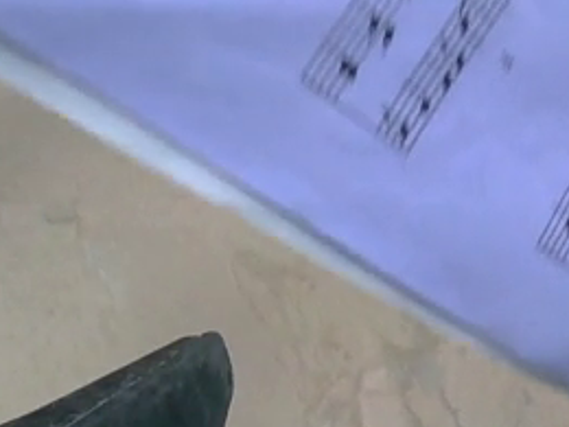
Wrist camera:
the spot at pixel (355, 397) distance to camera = 38.4 cm
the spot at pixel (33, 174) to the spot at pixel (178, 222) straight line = 5.5 cm
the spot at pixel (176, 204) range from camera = 41.2 cm
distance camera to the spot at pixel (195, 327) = 37.7 cm
